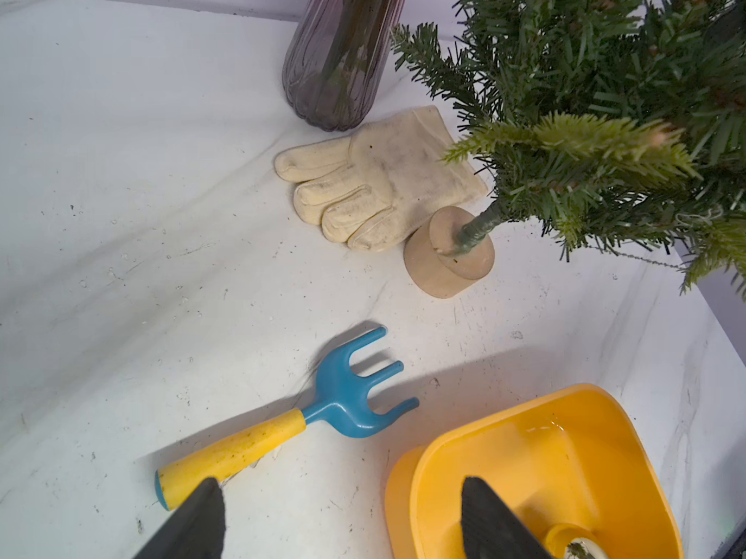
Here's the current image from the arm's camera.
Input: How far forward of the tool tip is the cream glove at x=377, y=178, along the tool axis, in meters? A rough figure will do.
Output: around 0.34 meters
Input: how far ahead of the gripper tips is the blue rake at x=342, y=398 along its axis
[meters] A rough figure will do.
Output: around 0.16 meters
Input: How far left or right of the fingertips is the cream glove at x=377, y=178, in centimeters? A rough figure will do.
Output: right: 3 centimeters
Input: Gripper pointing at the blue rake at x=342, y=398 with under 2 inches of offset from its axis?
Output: no
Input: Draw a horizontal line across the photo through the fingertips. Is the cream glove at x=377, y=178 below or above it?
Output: above
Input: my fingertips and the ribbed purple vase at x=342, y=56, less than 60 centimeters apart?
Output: yes
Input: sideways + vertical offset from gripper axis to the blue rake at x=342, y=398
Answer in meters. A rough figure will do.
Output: left: 0.01 meters; down: 0.11 meters
